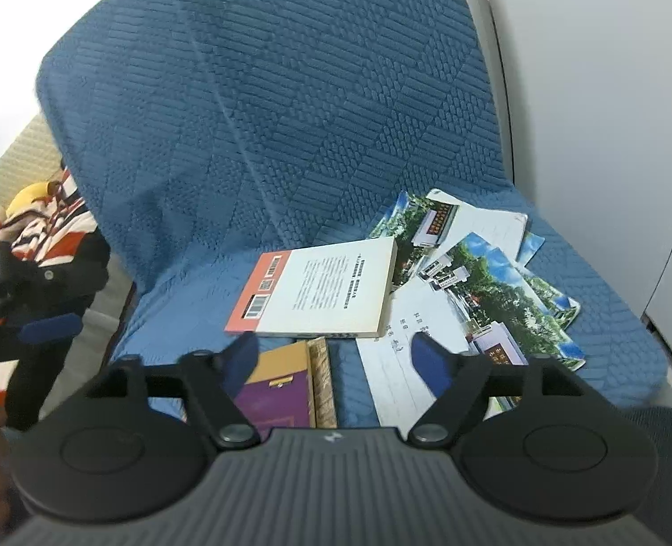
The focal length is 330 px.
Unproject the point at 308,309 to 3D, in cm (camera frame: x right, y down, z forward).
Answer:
(-3.3, 4.3, 38.7)

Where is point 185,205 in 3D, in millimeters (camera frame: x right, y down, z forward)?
(-253, -112, 506)

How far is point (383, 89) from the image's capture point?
371 mm

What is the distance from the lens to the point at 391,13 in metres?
0.31

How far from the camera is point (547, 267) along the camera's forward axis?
0.33m

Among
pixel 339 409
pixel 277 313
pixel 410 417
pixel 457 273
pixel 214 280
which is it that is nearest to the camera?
pixel 410 417

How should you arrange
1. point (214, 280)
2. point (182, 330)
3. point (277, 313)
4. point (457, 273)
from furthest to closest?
1. point (214, 280)
2. point (182, 330)
3. point (277, 313)
4. point (457, 273)

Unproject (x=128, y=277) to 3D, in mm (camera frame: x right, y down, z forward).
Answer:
(-431, 13, 589)

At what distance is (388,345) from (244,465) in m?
0.29

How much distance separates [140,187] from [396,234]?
16.78 inches

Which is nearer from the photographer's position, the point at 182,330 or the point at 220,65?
the point at 220,65

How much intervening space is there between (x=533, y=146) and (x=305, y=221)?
39.5cm

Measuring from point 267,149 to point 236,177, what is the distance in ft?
0.29

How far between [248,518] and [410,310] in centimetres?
32.3

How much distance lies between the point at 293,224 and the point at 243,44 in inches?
10.22

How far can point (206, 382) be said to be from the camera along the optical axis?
0.254ft

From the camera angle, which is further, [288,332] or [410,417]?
[288,332]

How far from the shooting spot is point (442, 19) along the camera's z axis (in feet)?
1.02

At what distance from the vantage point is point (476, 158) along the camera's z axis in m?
0.43

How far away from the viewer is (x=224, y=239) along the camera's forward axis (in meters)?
0.55

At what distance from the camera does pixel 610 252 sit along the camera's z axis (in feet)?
1.16

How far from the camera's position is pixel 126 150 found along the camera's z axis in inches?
17.13

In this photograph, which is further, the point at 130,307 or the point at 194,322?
the point at 130,307
